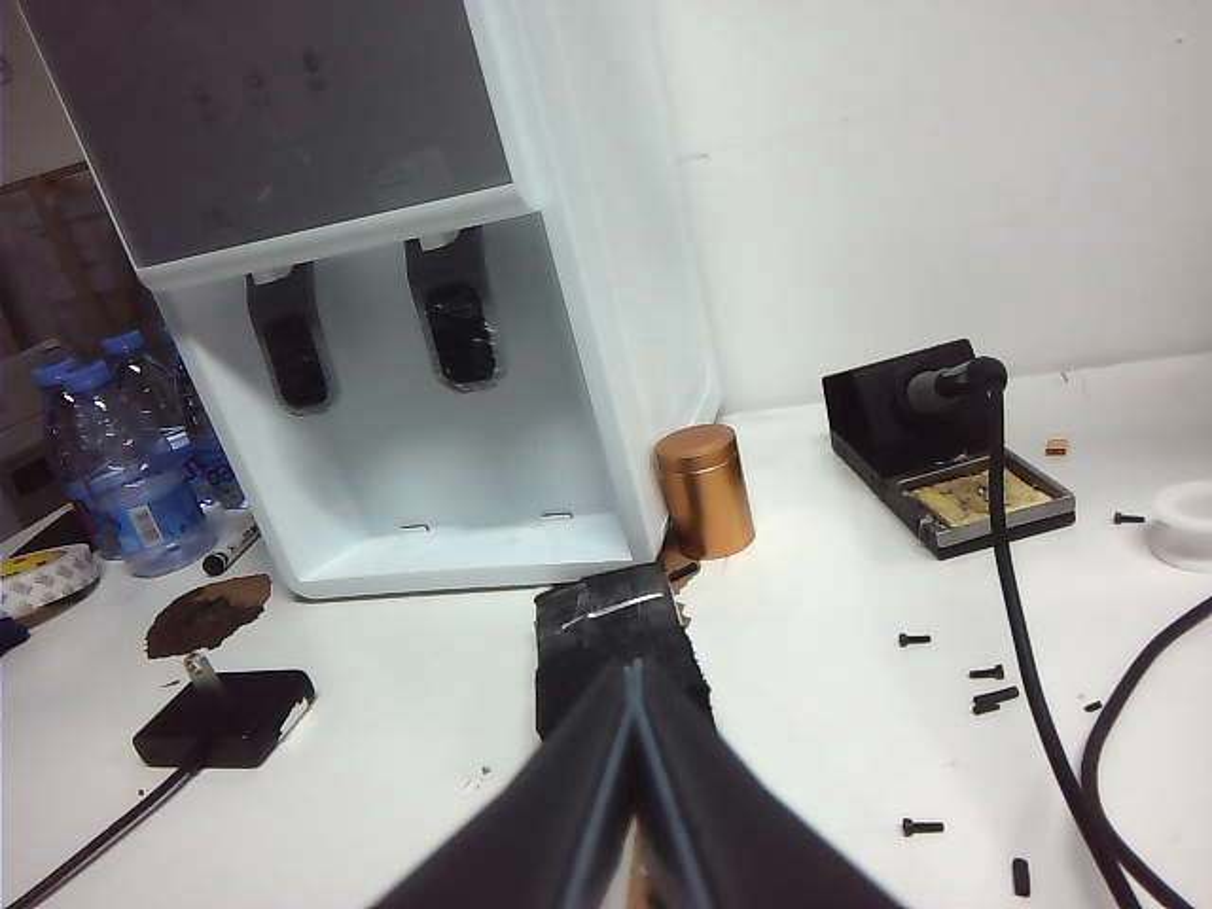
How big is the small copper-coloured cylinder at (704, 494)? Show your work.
True size ≈ 7.4 cm
Edges: (691, 426), (716, 556)
Size in pixels = √((716 - 691)² + (556 - 426)²) = 132 px
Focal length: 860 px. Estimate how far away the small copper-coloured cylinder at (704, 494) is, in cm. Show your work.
Distance from the camera = focal length × true size / size in pixels = 860 × 7.4 / 132 = 48.2 cm
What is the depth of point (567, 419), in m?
0.486
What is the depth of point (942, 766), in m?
0.310
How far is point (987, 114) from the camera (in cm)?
54.8
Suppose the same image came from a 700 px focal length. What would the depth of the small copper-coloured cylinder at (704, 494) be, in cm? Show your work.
Distance from the camera = focal length × true size / size in pixels = 700 × 7.4 / 132 = 39.2 cm
